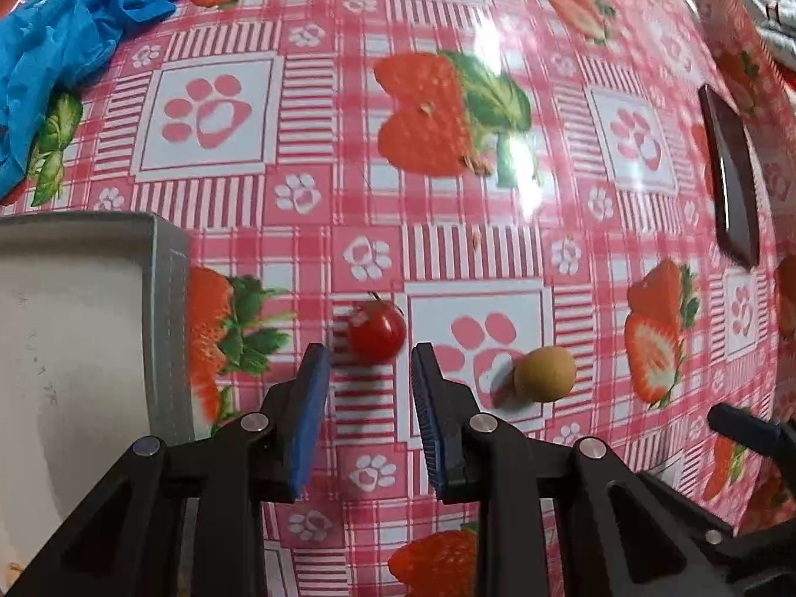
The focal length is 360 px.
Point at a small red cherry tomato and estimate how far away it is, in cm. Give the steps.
Position in the image: (374, 327)
Endpoints: (354, 353), (398, 309)
Size in pixels = sqrt((398 - 354)**2 + (353 - 309)**2) = 62 px
True size ~ 2.3 cm
Depth = focal length * true size / size in pixels = 360 * 2.3 / 62 = 13.4 cm
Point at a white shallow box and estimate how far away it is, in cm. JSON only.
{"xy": [64, 353], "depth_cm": 12.7}
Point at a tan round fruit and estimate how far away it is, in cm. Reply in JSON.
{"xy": [544, 374], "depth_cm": 13.2}
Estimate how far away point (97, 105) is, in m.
0.151
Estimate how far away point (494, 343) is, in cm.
15.2
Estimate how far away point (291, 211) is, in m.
0.152
